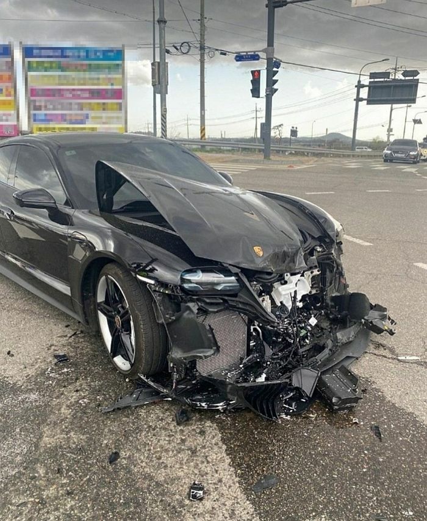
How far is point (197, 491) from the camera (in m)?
1.981
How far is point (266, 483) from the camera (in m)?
2.041
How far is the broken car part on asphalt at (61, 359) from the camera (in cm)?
313.3
